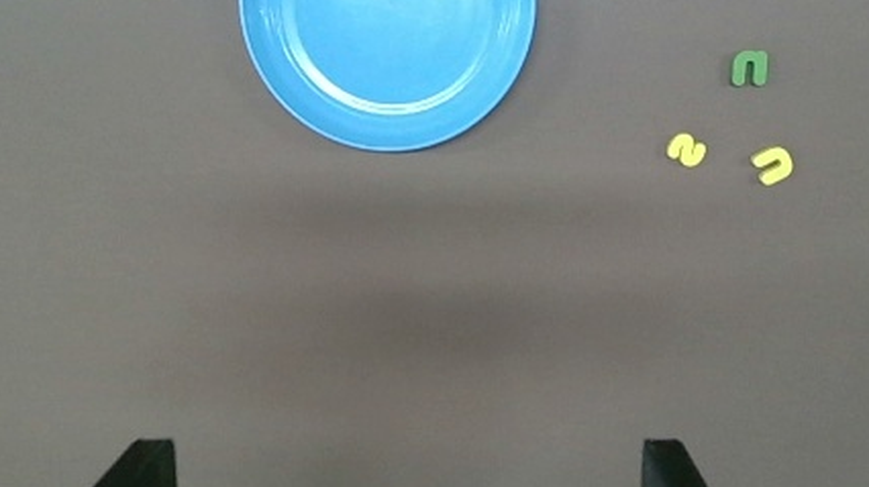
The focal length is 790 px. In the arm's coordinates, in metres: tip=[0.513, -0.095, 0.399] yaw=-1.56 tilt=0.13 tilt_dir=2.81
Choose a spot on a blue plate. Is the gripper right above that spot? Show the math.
Blue plate: at (390, 1)
Spot straight below the gripper: (471, 126)
Error right in the picture ≈ -0.053 m
Error up in the picture ≈ 0.089 m
Picture right, in the arm's axes = (cos(yaw), sin(yaw)) = (cos(-1.56), sin(-1.56)) = (0.011, -1.000)
Picture up, in the arm's axes = (-sin(yaw), cos(yaw)) = (1.000, 0.011)
Move = error right · picture right + error up · picture up = -0.053 · (0.011, -1.000) + 0.089 · (1.000, 0.011) = (0.088, 0.054) m
Goal = tip + move = (0.513, -0.095) + (0.088, 0.054) = (0.601, -0.041) m
Distance to move = √(0.088² + 0.054²) = 0.103 m
Lined up (within 0.02 m)? 0.103 ≥ 0.02, so no
